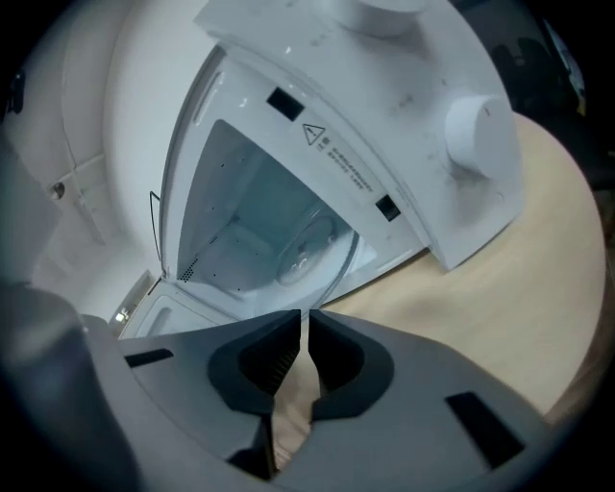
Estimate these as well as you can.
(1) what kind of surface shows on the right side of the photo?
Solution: a light wood-coloured tabletop
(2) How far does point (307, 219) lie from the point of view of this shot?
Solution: Around 39.8 centimetres.
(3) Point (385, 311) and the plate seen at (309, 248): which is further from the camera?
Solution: The plate seen at (309, 248).
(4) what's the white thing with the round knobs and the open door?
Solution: a microwave oven
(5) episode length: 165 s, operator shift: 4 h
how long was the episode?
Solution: 165 s
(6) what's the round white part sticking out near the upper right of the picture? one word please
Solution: knob
